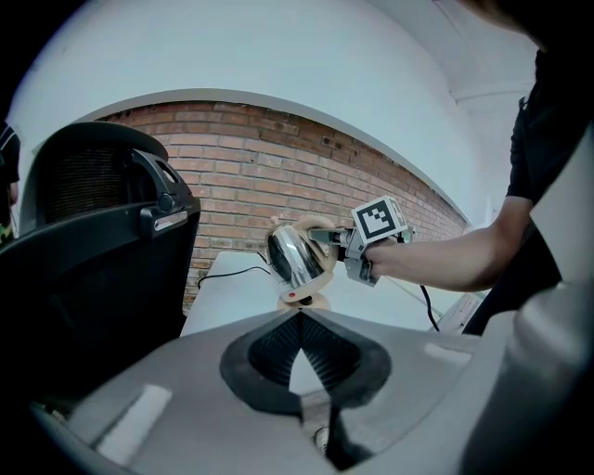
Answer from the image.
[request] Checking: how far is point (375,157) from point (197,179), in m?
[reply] 1.006
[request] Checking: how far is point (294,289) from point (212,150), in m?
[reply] 0.668
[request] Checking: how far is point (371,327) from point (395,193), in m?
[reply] 1.131
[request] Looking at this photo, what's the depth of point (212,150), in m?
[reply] 0.502
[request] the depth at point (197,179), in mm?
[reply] 517
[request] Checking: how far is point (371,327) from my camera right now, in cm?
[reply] 6.7
